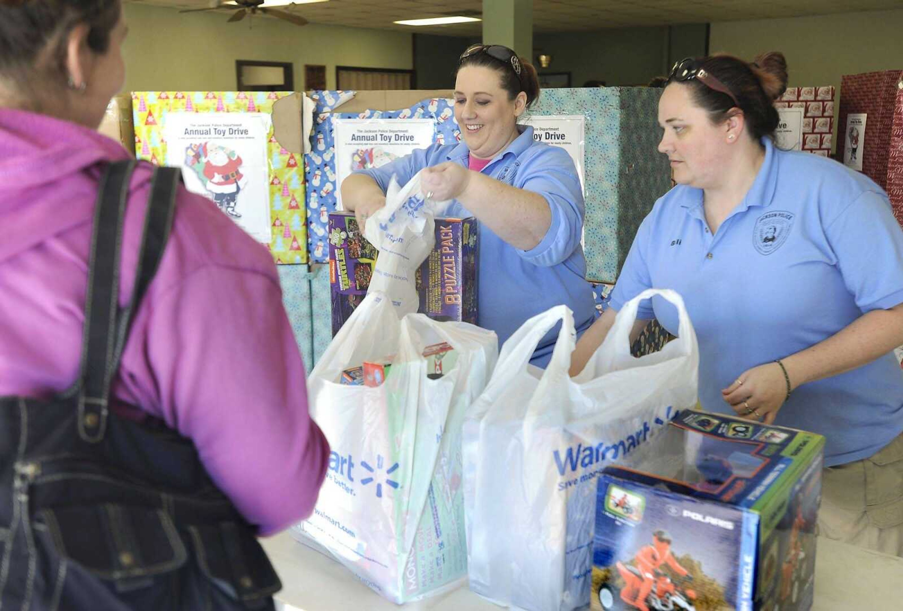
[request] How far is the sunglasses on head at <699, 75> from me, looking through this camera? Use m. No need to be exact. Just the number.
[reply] 2.5
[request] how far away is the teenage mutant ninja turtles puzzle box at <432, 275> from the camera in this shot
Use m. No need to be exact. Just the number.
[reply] 2.5
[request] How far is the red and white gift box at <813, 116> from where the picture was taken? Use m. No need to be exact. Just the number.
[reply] 4.2
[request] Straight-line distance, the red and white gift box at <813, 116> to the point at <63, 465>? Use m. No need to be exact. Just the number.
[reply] 3.3
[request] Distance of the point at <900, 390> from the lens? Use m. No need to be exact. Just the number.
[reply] 2.5
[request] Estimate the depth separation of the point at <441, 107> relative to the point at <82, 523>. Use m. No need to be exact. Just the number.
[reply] 2.4
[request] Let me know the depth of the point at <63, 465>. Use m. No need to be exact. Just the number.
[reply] 1.5
